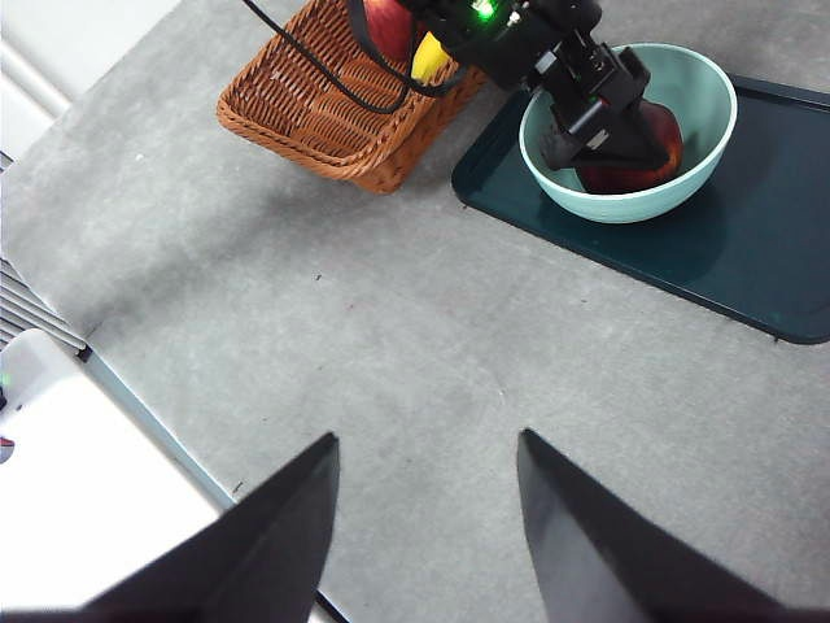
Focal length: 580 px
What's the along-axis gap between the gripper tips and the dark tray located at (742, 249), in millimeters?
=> Approx. 222 mm
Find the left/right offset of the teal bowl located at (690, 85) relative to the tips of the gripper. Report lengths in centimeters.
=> Right by 15.8 cm
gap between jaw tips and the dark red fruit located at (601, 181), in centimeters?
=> Approx. 28.2 cm
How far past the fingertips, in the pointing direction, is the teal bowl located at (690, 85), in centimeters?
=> Approx. 27.1 cm
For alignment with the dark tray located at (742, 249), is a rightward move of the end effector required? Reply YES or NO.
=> YES
